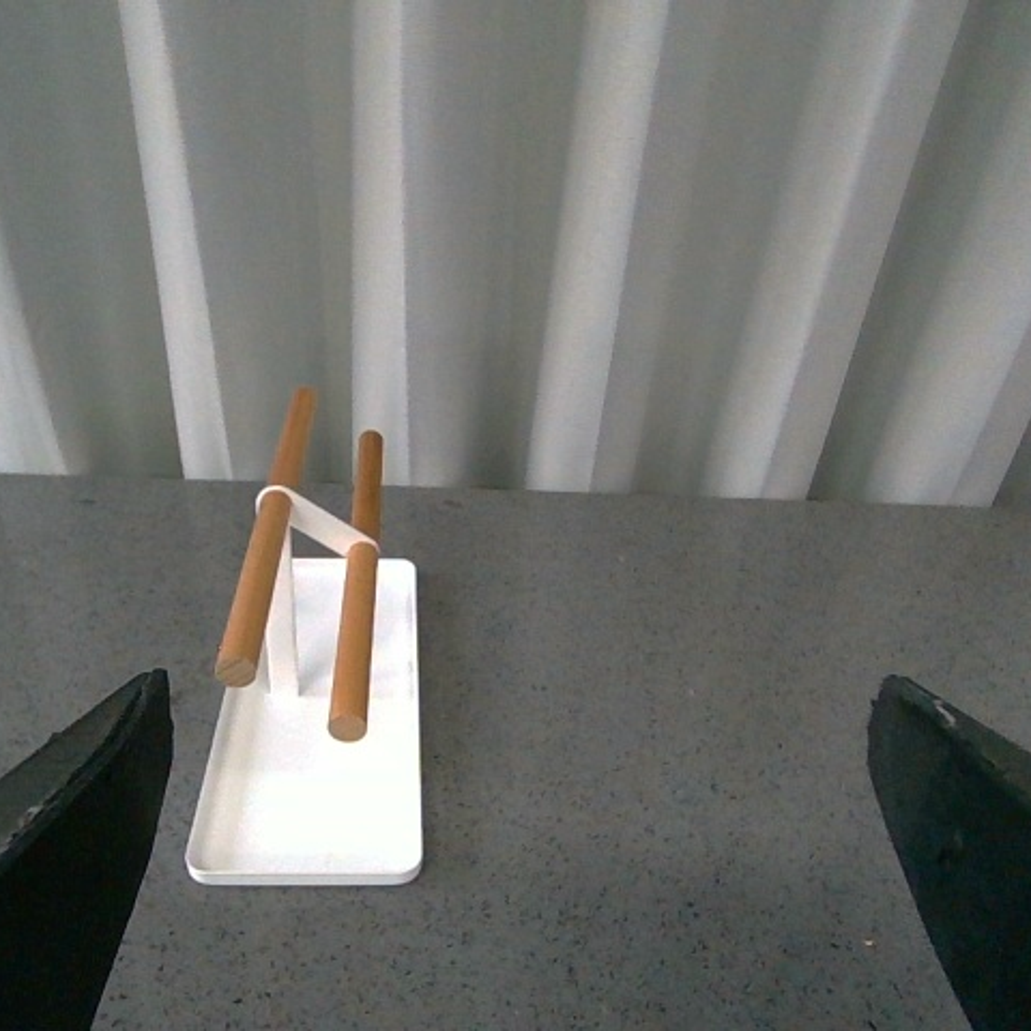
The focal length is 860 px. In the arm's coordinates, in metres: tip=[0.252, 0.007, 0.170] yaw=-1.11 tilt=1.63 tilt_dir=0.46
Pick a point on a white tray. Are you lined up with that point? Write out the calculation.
White tray: at (310, 795)
Going straight down, the gripper lands: below the image
Gap right in the image ≈ -0.063 m
Gap up in the image ≈ 0.242 m
Image right, in the arm's axes = (cos(yaw), sin(yaw)) = (cos(-1.11), sin(-1.11)) = (0.445, -0.896)
Image up, in the arm's axes = (-sin(yaw), cos(yaw)) = (0.896, 0.445)
Move = gap right × image right + gap up × image up = -0.063 × (0.445, -0.896) + 0.242 × (0.896, 0.445) = (0.189, 0.164) m
Target = tip + move = (0.252, 0.007) + (0.189, 0.164) = (0.441, 0.171) m
Distance to move = √(0.189² + 0.164²) = 0.250 m
Lined up (within 0.02 m)? 0.250 ≥ 0.02, so no
